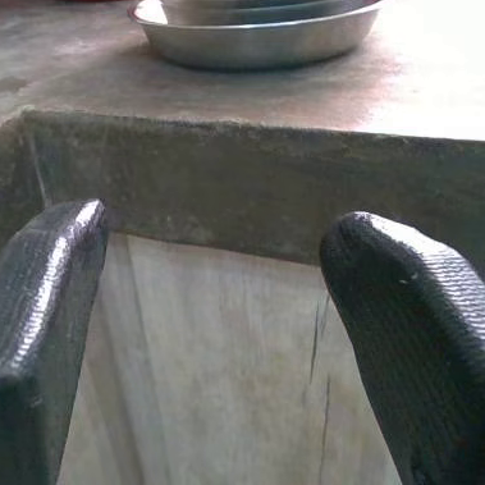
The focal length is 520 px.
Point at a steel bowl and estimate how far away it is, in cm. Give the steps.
Pixel: (298, 42)
Endpoints: (147, 37), (372, 22)
Size in the image = √((372 − 147)² + (37 − 22)²) = 225 px
Real size ≈ 13.4 cm
Depth = focal length × real size ÷ size in the image = 520 × 13.4 ÷ 225 = 31.0 cm
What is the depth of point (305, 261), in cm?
26.7
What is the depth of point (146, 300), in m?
0.359
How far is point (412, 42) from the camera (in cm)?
33.5
